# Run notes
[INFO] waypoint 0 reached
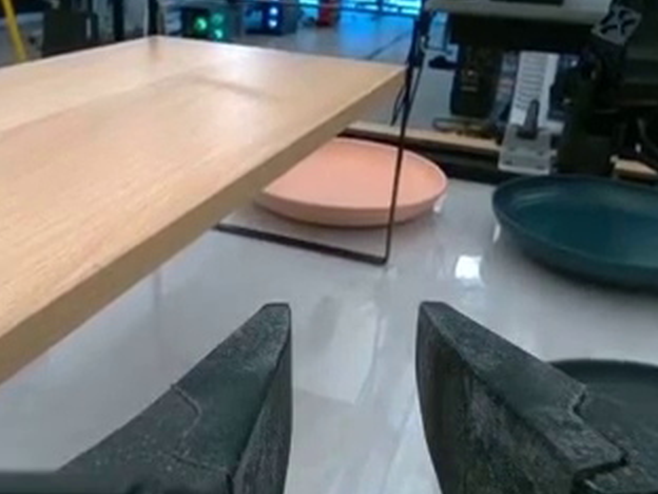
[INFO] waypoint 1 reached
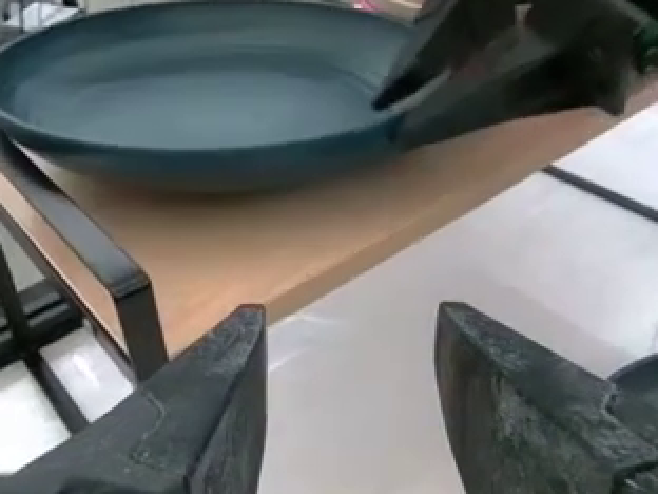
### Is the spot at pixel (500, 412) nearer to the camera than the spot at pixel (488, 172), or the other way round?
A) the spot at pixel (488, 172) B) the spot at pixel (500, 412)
B

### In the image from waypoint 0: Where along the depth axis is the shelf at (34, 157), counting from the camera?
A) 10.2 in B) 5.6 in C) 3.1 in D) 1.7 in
A

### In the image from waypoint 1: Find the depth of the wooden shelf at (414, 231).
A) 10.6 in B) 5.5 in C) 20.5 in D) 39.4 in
A

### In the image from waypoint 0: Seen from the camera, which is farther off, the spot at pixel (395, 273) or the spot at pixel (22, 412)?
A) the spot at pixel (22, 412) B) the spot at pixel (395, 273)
B

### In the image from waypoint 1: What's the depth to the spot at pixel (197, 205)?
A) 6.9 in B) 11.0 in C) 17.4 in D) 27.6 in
B

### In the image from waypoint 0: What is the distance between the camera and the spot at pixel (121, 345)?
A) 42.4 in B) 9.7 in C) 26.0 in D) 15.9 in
D

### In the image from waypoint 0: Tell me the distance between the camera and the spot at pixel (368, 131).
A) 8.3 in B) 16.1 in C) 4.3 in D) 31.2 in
D

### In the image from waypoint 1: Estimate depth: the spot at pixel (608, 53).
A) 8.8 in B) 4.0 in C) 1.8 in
A

